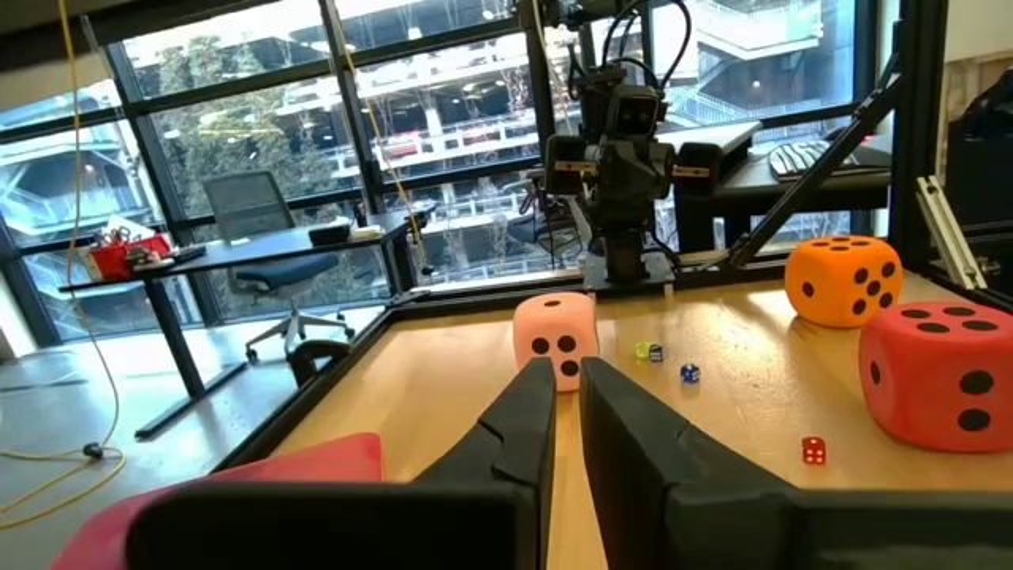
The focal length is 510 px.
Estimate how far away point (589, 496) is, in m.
0.33
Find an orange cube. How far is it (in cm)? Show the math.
Position in the image: (842, 271)
Edges: (844, 236), (844, 326)
Size in the image = 326 - 236 = 90 px
Real size ≈ 8.8 cm
Distance from the camera = focal length × real size / size in the image = 510 × 8.8 / 90 = 49.9 cm
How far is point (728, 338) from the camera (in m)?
0.51
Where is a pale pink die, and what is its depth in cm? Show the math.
Position in the image: (554, 317)
Edges: (515, 342), (597, 342)
Size in the image = 597 - 515 = 82 px
Real size ≈ 7.0 cm
Distance from the camera = focal length × real size / size in the image = 510 × 7.0 / 82 = 43.5 cm
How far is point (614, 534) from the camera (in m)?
0.08
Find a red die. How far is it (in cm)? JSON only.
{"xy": [937, 345], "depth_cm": 30.1}
